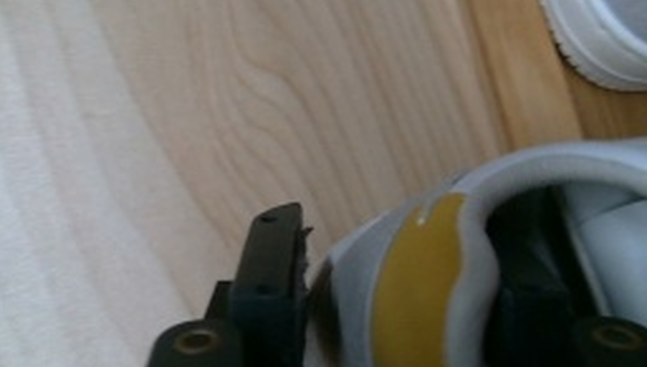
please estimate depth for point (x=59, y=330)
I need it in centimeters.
13.4
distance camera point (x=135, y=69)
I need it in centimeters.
15.1
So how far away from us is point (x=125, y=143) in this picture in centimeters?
14.6
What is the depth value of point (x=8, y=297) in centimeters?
13.4
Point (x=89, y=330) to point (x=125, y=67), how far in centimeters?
7.0
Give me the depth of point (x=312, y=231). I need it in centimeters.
14.7
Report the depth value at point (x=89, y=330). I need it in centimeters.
13.5
